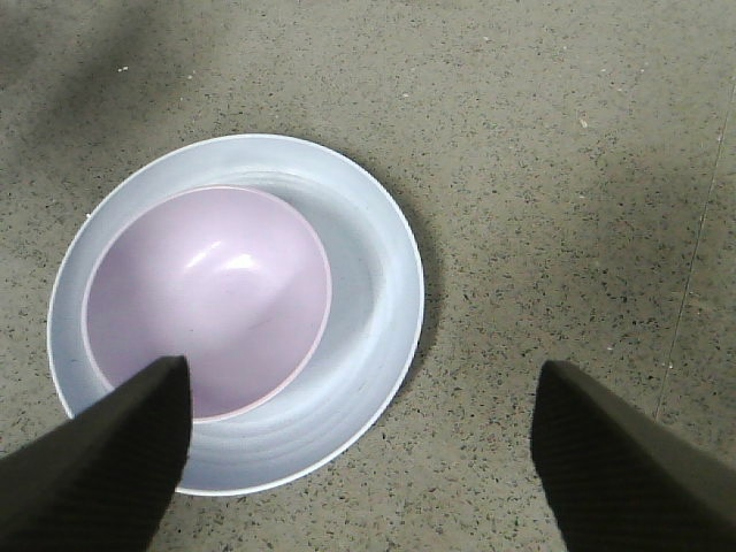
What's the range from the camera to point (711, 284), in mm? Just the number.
350
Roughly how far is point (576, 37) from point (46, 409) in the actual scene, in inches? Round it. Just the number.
18
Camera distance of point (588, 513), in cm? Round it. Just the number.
9
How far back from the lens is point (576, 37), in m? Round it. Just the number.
0.44
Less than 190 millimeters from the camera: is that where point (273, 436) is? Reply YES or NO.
NO
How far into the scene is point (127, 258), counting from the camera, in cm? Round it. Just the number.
33
